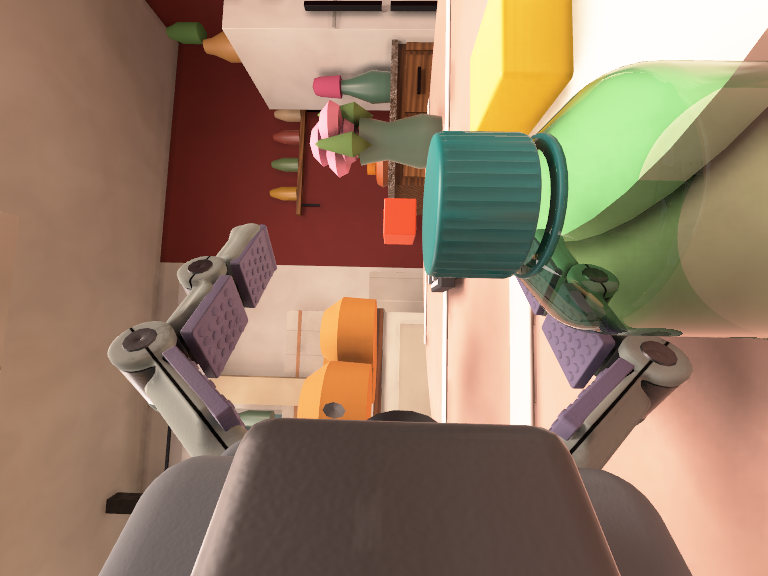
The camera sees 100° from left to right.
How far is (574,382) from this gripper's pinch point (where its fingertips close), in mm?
82

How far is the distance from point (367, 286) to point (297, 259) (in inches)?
26.52

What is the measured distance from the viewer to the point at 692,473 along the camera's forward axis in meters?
0.100

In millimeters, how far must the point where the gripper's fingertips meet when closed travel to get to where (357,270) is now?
2717

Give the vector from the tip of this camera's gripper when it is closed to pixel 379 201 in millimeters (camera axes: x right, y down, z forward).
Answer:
(-45, -764, 2751)

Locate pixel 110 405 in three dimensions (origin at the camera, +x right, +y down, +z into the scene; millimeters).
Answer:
(-2061, 885, 2411)

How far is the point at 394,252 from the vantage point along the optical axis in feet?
9.343

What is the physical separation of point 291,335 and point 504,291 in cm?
265.9

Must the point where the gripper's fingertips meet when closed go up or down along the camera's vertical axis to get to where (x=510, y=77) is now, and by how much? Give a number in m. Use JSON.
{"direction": "up", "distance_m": 0.065}

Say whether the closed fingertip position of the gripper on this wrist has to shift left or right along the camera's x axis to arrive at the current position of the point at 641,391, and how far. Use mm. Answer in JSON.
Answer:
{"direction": "right", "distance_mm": 59}

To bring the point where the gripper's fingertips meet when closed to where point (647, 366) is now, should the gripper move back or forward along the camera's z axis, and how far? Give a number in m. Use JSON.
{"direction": "back", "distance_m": 0.061}

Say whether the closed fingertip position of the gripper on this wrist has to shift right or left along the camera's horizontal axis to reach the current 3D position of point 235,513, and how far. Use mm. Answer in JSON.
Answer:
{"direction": "left", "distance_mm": 16}

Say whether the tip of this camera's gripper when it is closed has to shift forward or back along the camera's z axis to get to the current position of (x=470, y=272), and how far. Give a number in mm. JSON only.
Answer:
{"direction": "back", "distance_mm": 65}

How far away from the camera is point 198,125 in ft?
9.810

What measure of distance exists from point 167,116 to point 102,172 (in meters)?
0.983

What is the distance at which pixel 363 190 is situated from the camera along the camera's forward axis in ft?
9.521

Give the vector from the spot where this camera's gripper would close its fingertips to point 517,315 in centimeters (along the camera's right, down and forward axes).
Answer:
(9.2, 3.7, 9.2)

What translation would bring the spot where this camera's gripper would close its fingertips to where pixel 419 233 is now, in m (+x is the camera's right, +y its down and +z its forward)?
(0.312, -0.469, 2.718)

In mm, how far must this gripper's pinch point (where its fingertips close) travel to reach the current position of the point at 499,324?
178

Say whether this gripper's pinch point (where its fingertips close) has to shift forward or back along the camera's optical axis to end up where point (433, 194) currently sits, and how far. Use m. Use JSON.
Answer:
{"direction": "back", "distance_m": 0.069}
